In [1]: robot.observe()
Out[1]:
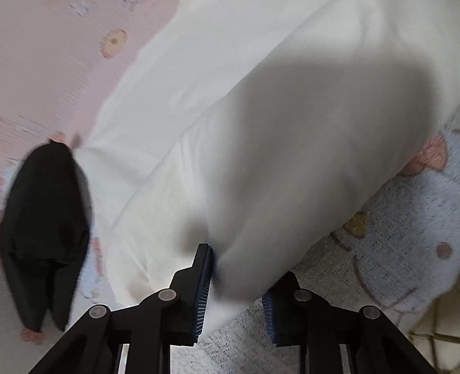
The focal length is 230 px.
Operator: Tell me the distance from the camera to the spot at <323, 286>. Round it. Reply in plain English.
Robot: About 0.12 metres.
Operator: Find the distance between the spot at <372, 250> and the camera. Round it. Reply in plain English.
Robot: Somewhere near 0.12 metres.
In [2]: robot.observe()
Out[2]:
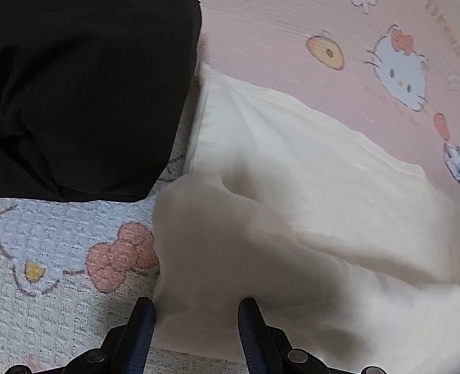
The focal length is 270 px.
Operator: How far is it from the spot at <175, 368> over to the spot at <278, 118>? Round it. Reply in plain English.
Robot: Around 0.21 metres, point to point.
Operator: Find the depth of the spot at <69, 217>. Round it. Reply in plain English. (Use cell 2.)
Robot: Around 0.13 metres.
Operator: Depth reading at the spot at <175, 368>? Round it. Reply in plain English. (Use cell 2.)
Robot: About 0.12 metres from the camera.
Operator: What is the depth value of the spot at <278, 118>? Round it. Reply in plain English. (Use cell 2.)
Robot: Roughly 0.24 metres from the viewpoint.
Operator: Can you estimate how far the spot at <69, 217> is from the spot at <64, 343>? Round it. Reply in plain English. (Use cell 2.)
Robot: ~0.07 metres
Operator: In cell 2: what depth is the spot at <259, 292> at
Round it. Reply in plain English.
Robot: The camera is 0.12 metres from the spot at <259, 292>.
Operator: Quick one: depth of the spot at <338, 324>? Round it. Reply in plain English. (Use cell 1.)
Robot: I'd say 0.06 metres.
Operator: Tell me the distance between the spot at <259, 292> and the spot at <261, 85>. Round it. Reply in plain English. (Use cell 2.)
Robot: Roughly 0.22 metres.
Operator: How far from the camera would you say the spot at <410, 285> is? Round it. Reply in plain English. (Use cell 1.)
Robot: It's roughly 0.10 metres from the lens.
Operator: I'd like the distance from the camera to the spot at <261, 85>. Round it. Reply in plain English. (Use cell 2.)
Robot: About 0.27 metres.
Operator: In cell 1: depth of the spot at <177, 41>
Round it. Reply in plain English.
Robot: Looks like 0.24 metres.
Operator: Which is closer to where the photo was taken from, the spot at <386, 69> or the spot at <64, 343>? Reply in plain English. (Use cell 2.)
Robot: Looks like the spot at <64, 343>.
